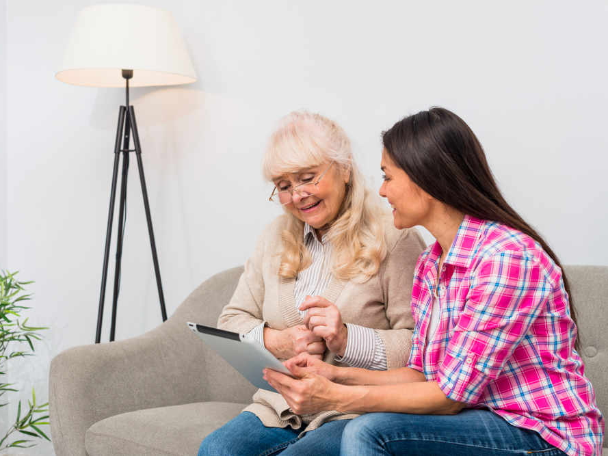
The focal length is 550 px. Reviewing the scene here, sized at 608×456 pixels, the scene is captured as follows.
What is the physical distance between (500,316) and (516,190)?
1000 mm

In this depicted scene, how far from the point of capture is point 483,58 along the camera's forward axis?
1879 millimetres

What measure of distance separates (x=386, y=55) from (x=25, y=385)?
2389 mm

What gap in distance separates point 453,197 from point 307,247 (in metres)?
0.55

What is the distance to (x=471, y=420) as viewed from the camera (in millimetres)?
1023

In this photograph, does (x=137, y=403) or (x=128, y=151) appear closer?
(x=137, y=403)

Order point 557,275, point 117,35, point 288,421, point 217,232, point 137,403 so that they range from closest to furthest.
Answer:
1. point 557,275
2. point 288,421
3. point 137,403
4. point 117,35
5. point 217,232

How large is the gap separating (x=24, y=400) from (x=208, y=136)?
5.56 ft

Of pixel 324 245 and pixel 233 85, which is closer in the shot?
pixel 324 245

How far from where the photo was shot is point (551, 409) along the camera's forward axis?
1.01 metres

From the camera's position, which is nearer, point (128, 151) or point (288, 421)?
point (288, 421)

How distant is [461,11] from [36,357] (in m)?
2.54

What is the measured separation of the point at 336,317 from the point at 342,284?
16 cm

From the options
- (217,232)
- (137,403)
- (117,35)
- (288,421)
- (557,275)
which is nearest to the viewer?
(557,275)

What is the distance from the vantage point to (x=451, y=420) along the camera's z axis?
1.01 metres

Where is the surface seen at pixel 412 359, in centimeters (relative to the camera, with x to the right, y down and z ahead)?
(25, 30, 127)

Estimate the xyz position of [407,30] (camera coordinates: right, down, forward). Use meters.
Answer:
(0.37, -0.71, 1.99)

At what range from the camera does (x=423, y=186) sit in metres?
1.13

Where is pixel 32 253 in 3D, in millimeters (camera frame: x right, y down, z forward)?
(-1394, 133, 2795)

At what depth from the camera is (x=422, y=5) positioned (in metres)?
1.97

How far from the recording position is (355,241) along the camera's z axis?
1.44 meters

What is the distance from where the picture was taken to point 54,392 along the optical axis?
1566 mm

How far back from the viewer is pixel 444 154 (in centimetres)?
111
